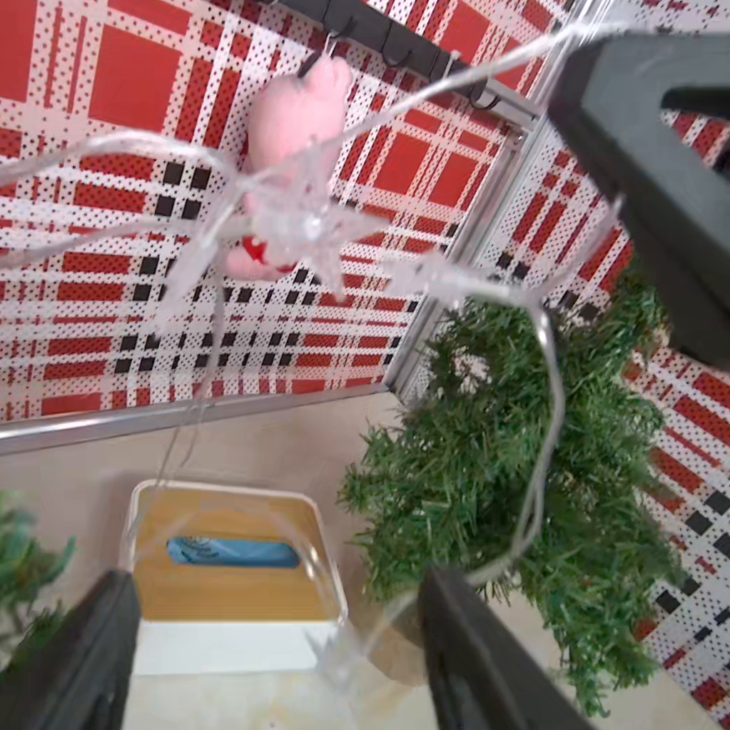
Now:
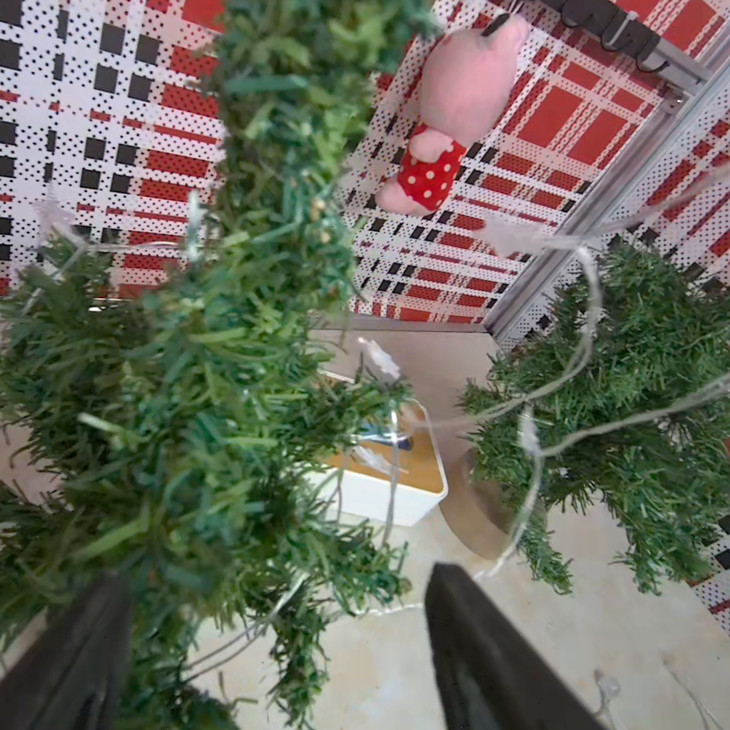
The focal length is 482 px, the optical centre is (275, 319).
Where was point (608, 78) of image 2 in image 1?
[449, 120]
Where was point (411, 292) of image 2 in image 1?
[300, 361]
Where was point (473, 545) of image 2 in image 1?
[393, 671]
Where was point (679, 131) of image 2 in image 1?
[527, 166]
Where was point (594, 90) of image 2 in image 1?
[439, 133]
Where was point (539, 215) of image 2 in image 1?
[414, 263]
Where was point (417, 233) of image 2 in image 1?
[292, 298]
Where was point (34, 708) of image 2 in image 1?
on the gripper
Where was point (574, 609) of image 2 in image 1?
hidden
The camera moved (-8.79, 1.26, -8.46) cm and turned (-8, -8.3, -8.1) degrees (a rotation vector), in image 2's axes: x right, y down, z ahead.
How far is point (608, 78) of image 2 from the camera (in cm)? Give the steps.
In image 1: (449, 120)
Lens distortion: small, but non-square pixels can throw off triangulation
Depth by eye ≈ 64.0 cm
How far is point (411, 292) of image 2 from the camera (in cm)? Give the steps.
In image 1: (300, 361)
Lens distortion: small
With the camera's turn undone = (300, 361) rotated by (8, 8.3, 8.1) degrees = (369, 302)
Disparity in x = 369 - 411 = -42 px
Pixels from centre = 369 - 275 = 94 px
Depth = (focal length · move right - pixels from centre · move ahead) / disparity = (482 · (-8.79) - 94 · (-8.46)) / (-42) = (-4236.78 - (-795.24)) / (-42) = -3441.54 / (-42) = 81.9 cm
